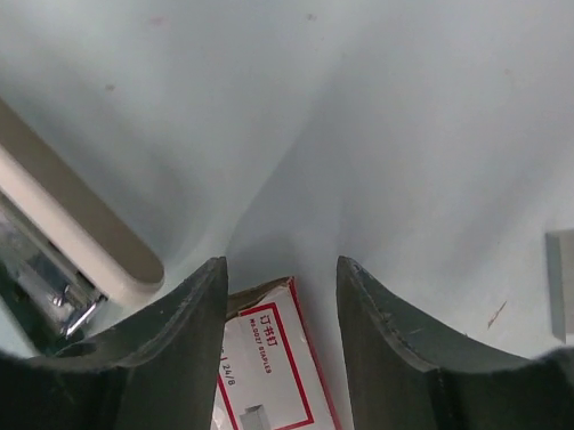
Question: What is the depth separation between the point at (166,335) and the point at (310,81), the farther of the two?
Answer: Roughly 66 mm.

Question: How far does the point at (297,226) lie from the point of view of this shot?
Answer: Roughly 153 mm.

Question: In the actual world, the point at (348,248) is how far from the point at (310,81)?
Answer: Roughly 57 mm.

